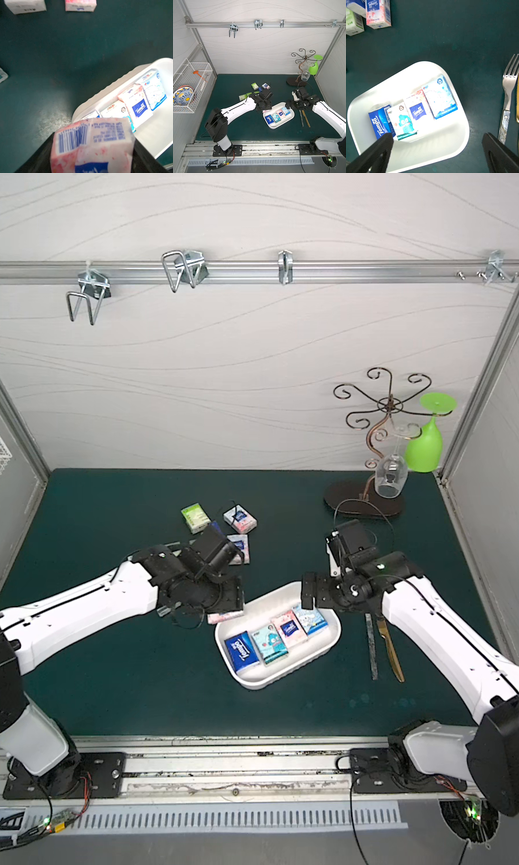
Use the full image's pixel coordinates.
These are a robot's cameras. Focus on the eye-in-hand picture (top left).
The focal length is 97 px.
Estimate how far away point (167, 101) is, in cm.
22.9
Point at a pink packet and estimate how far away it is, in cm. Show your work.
Location: (93, 135)
Edge pixels: (52, 145), (133, 145)
Span in the image = 133 - 52 = 81 px
Real span ≈ 5.5 cm
Depth = focal length × real span / span in the image = 97 × 5.5 / 81 = 6.6 cm
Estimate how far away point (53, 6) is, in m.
0.170
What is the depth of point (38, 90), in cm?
18.1
